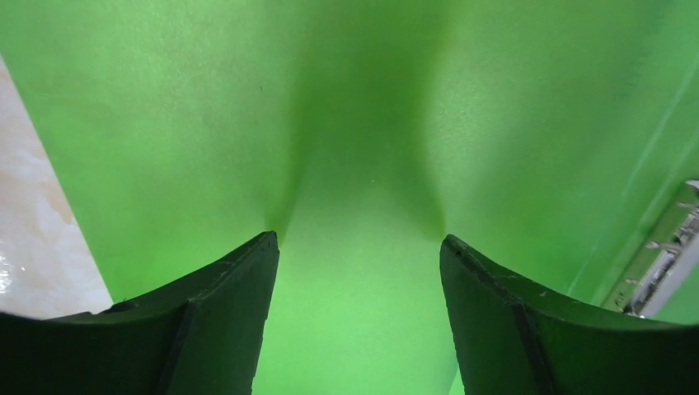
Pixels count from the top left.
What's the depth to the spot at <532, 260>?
Approximately 17.9 centimeters.
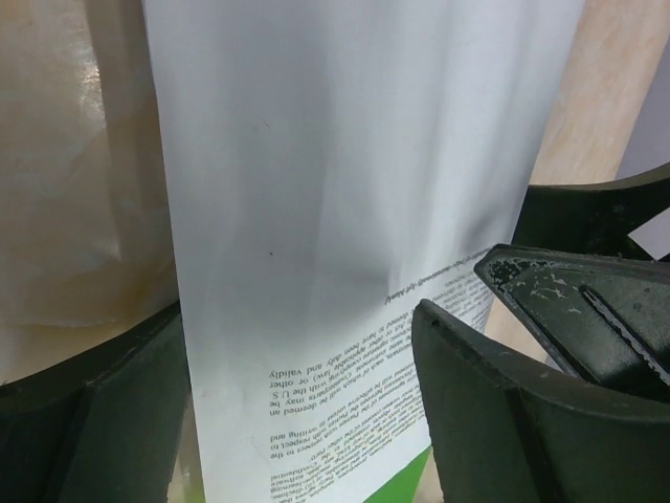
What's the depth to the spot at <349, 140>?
Approximately 13.4 centimeters.
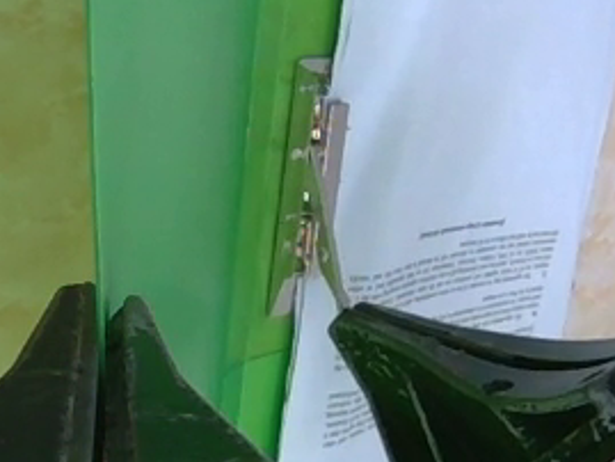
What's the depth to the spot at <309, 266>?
Approximately 39.5 centimeters.
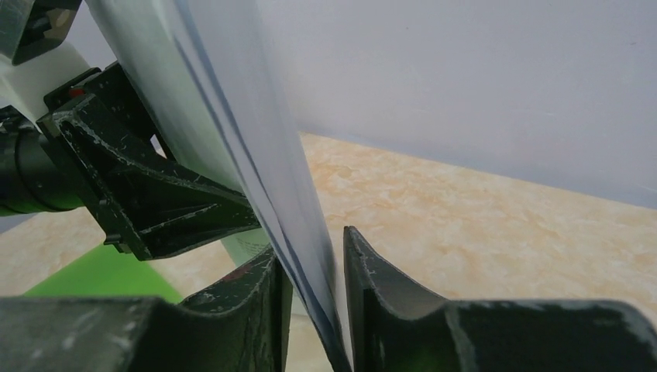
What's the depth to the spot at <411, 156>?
Approximately 54.6 centimeters.
